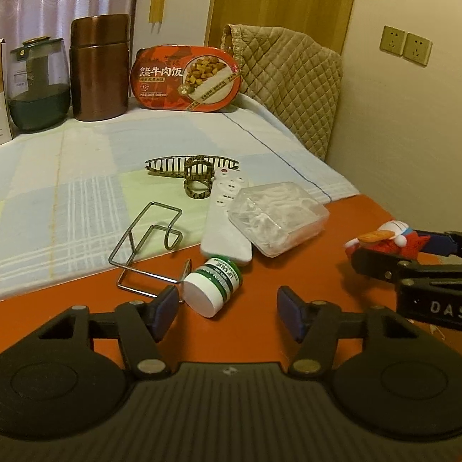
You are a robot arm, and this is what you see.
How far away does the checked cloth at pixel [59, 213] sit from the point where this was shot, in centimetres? Somewhere near 22.4 centimetres.
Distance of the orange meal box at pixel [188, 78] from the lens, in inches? 17.2 inches or so.
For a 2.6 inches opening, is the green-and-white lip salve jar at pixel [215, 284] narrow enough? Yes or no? yes
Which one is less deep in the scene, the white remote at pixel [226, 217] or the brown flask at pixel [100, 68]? It looks like the white remote is nearer.
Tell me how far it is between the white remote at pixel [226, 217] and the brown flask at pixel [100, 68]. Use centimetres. Around 35.8 centimetres, point to point.
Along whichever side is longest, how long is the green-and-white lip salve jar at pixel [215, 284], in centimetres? I'd guess 4.2 centimetres.
